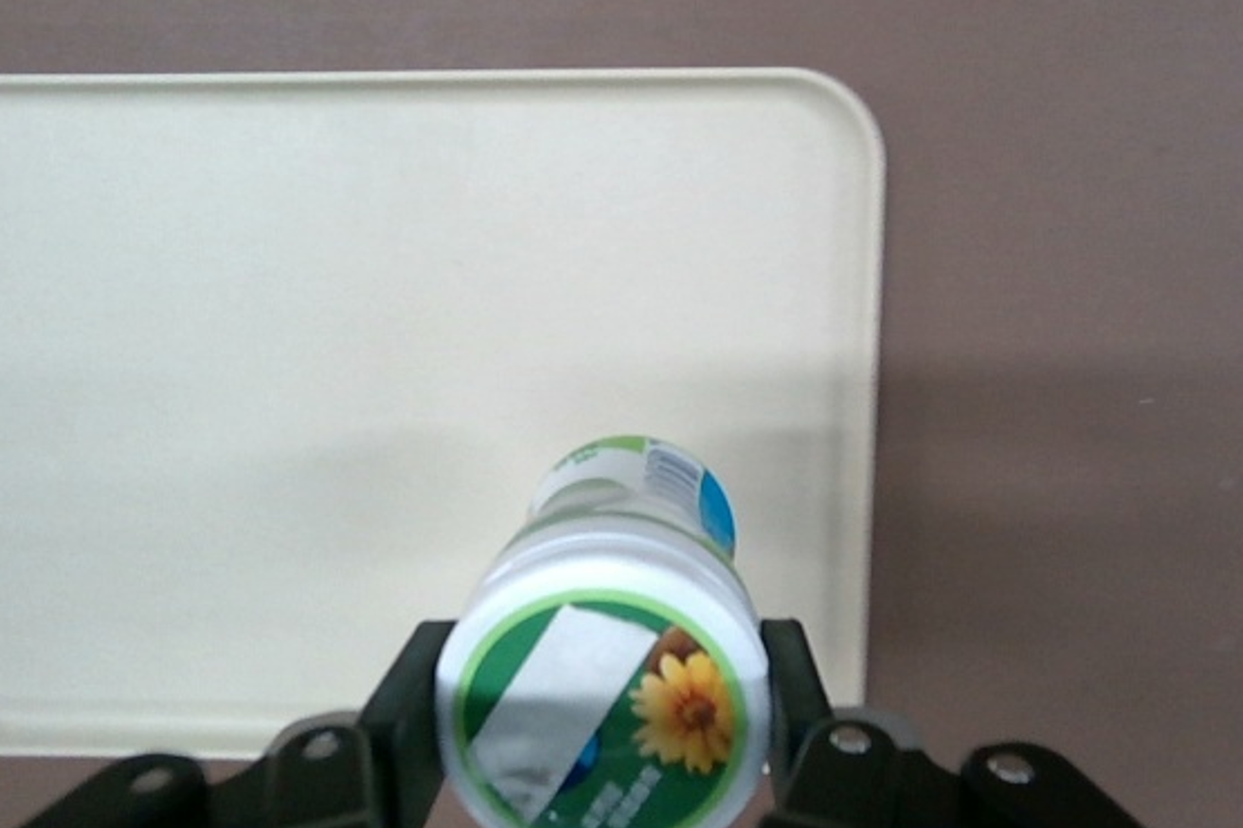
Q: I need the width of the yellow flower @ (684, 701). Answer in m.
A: about 0.014 m
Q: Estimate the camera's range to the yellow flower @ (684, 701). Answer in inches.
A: about 5.3 in
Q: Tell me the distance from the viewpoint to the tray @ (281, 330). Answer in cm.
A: about 33.0 cm
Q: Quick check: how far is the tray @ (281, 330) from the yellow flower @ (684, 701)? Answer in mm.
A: about 255 mm
